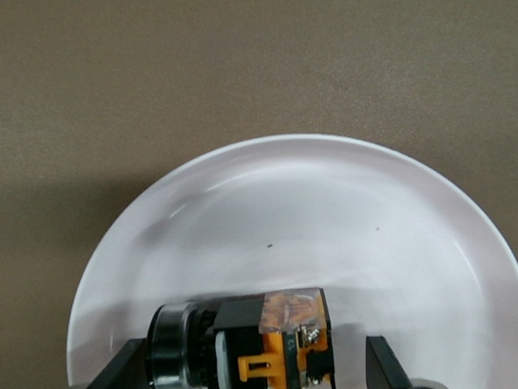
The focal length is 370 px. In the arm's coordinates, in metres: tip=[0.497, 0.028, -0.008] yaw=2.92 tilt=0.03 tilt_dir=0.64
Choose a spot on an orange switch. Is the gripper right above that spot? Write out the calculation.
Orange switch: at (251, 351)
Where the gripper would land: (257, 343)
Offset right in the image: about 0.001 m
Offset up in the image: about 0.017 m (measured parallel to the ground, though from here the point appears below the landing spot)
Image right, in the arm's axes = (cos(yaw), sin(yaw)) = (cos(2.92), sin(2.92)) = (-0.976, 0.220)
Image up, in the arm's axes = (-sin(yaw), cos(yaw)) = (-0.220, -0.976)
Move = offset right * image right + offset up * image up = 0.001 * (-0.976, 0.220) + 0.017 * (-0.220, -0.976) = (-0.005, -0.016) m
Target = tip + move = (0.497, 0.028) + (-0.005, -0.016) = (0.492, 0.012) m
Length of the move = sqrt((-0.005)^2 + (-0.016)^2) = 0.017 m
Lined up (within 0.02 m)? 0.017 < 0.02, so yes
